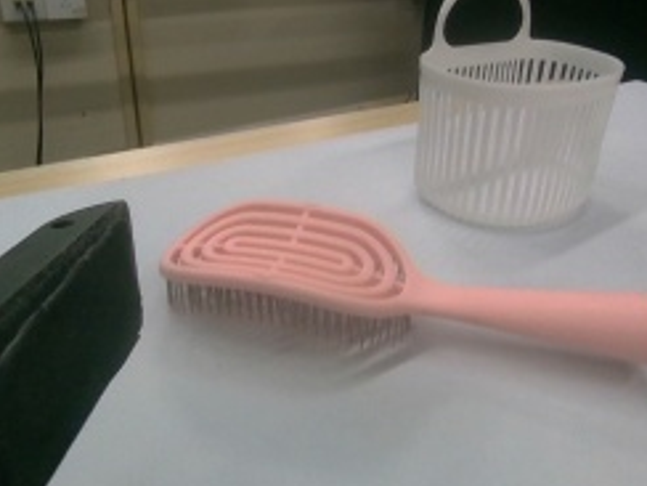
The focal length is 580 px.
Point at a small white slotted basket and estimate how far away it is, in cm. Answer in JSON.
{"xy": [518, 96], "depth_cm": 30.9}
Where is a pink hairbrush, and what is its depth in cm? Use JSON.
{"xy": [295, 264], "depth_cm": 25.5}
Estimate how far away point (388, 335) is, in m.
0.27
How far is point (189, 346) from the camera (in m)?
0.25
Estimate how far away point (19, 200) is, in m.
0.36
